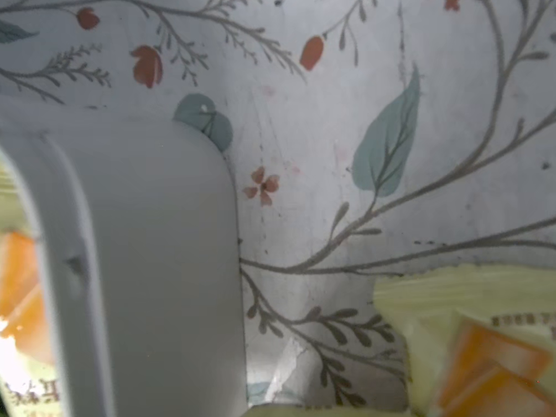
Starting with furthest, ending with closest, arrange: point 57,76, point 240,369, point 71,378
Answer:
point 57,76, point 240,369, point 71,378

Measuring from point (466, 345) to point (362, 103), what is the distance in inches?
2.54

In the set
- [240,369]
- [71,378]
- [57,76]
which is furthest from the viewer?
[57,76]

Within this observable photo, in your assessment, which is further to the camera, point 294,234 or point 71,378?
point 294,234

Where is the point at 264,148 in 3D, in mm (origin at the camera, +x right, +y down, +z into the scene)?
(-3, -16, 114)

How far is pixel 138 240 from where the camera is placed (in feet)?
0.27

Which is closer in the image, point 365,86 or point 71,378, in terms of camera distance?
point 71,378

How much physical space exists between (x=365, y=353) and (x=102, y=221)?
0.254 feet

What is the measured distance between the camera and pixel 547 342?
72 mm

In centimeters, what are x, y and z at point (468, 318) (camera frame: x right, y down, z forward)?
(4.4, 2.4, 7.9)

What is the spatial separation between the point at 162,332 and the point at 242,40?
77mm

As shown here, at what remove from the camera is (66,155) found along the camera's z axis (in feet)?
0.24

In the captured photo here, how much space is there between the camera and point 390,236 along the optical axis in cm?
10.2

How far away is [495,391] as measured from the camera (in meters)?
0.08

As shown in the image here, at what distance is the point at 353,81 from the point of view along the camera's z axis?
10.2 cm

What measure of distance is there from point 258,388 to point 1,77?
134 mm

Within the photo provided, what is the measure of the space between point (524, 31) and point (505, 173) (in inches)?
1.26

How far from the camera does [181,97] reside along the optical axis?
123 mm

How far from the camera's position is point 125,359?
0.08 m

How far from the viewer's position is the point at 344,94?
0.10 metres

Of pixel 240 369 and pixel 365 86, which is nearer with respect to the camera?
pixel 365 86

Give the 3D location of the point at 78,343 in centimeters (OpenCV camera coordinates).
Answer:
(-3.4, 2.2, 7.0)

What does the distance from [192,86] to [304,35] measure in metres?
0.04
